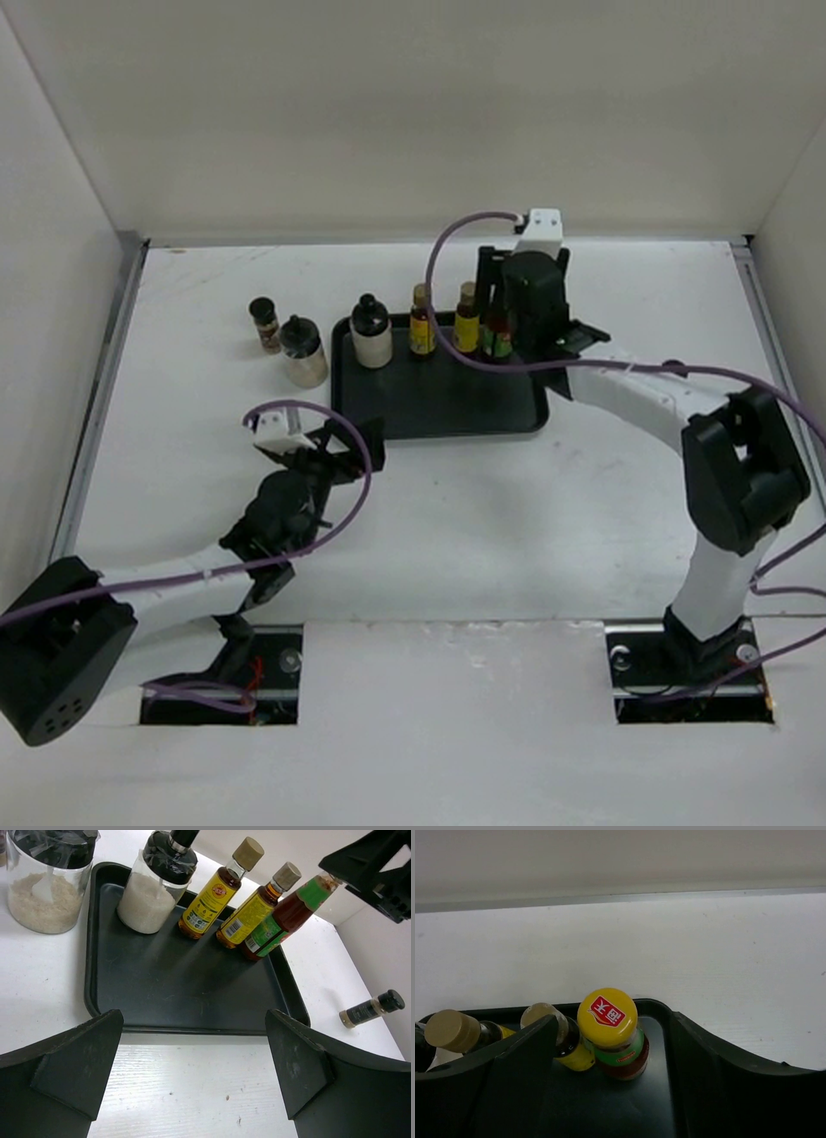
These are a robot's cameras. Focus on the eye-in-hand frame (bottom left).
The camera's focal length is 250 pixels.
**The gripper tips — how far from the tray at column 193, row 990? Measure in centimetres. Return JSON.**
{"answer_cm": 18.3}

